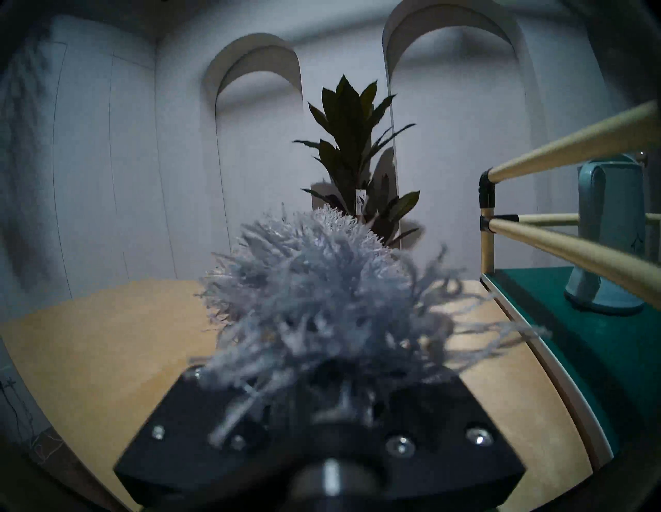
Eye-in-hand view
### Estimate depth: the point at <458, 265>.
1.47m.

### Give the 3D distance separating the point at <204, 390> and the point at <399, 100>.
1.73m.

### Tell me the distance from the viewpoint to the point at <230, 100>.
1.74m.

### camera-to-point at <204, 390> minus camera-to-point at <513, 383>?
-0.15m.

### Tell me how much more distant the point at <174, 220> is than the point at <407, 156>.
0.36m.

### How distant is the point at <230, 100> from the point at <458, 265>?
1.96m.

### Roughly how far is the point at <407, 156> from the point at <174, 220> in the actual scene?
1.71m.

